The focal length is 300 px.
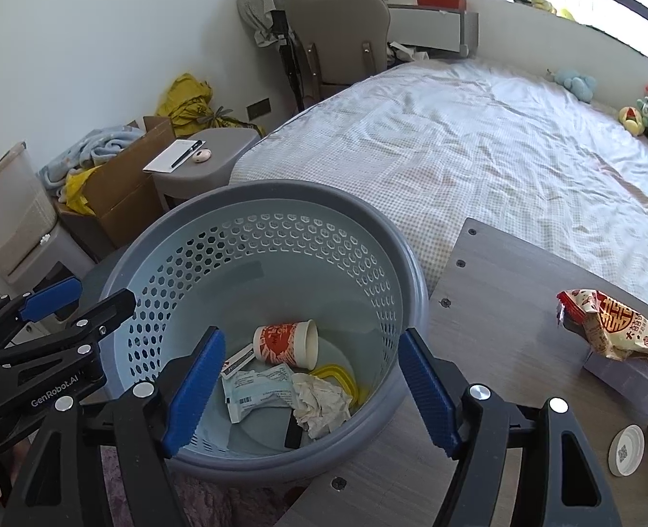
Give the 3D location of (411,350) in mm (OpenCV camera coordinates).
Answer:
(33, 33, 105)

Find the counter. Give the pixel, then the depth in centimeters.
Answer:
(505, 318), 19.1 centimeters

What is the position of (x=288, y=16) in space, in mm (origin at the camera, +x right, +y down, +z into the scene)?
(-145, -1094, 970)

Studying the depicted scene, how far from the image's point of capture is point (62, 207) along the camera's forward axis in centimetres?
66.3

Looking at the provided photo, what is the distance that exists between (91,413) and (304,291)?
32.0 cm

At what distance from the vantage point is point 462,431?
0.07 metres

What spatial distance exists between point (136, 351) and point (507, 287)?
323mm

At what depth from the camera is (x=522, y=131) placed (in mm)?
567

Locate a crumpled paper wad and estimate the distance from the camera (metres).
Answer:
(319, 403), 0.333 metres

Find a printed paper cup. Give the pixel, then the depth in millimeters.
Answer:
(286, 340), 386 millimeters

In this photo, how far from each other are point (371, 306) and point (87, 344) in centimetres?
24.6

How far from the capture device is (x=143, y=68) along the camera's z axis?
86.5 centimetres

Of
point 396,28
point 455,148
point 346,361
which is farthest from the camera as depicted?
point 396,28

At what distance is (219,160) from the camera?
2.315 feet

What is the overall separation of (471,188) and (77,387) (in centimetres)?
52.9

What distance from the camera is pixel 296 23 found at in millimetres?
989

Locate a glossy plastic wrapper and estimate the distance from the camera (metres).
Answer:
(254, 391), 0.358 metres

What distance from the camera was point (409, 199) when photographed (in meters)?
0.43

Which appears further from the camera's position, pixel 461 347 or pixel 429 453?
pixel 461 347

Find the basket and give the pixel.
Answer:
[411,270]

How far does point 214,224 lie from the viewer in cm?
29.6

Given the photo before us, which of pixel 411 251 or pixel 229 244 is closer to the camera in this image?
pixel 411 251
